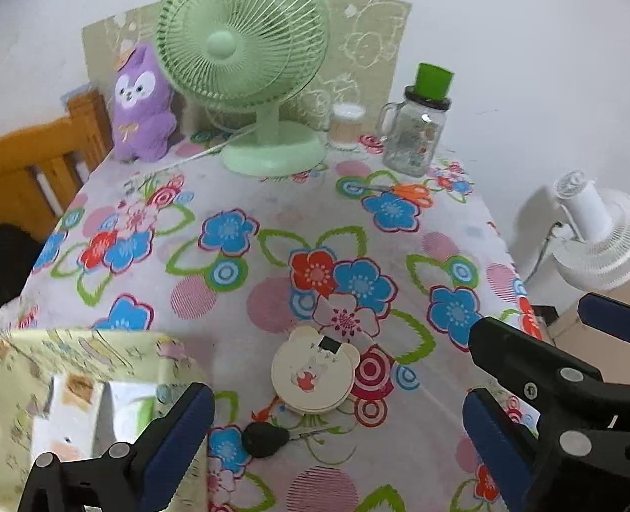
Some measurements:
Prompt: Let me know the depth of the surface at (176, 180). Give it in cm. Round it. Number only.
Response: 44

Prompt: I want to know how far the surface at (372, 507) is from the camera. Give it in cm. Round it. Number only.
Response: 18

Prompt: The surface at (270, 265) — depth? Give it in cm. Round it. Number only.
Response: 34

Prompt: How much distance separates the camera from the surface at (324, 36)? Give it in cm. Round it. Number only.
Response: 27

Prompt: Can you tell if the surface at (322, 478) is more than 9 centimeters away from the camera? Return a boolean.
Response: true

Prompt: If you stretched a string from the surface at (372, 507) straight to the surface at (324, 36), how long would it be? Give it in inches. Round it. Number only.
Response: 18

